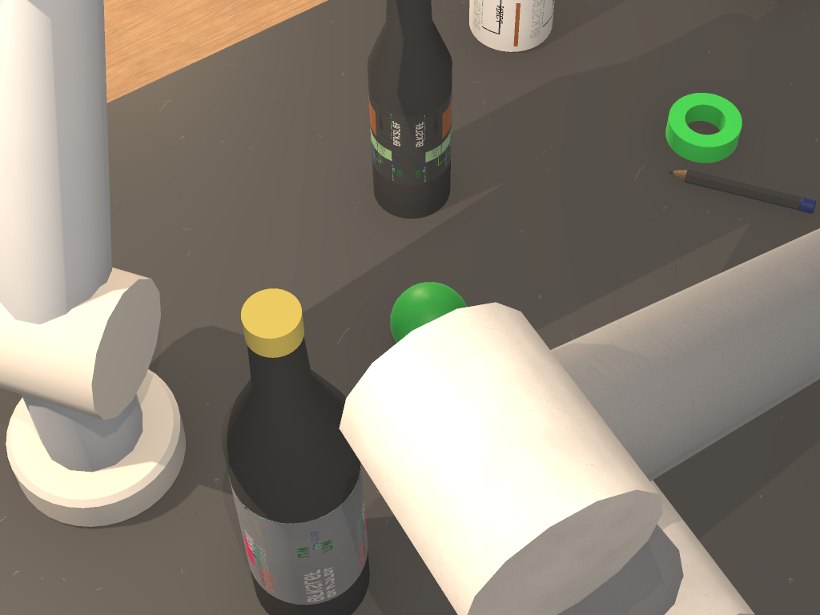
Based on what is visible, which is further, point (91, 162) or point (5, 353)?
point (5, 353)

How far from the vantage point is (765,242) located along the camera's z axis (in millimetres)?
1133

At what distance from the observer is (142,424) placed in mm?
1007

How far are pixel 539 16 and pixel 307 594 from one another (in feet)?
1.776

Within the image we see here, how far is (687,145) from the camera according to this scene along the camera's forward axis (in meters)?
1.169

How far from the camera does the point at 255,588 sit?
96.2cm

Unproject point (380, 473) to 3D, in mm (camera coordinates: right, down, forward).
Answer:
(-12, 70, 632)

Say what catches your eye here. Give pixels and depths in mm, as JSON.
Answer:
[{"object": "bottle", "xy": [294, 472], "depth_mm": 799}]

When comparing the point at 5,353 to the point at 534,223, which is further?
the point at 534,223

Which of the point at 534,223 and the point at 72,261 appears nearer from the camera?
the point at 72,261

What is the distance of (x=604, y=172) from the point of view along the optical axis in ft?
3.854

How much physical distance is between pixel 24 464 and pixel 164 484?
3.65 inches

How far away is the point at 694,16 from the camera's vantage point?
4.177 ft

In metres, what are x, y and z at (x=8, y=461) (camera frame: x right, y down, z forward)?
(-0.277, 0.106, 1.032)

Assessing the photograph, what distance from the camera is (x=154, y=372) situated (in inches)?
42.22

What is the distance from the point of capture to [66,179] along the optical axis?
810mm

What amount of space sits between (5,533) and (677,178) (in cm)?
56.9

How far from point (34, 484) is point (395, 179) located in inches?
13.56
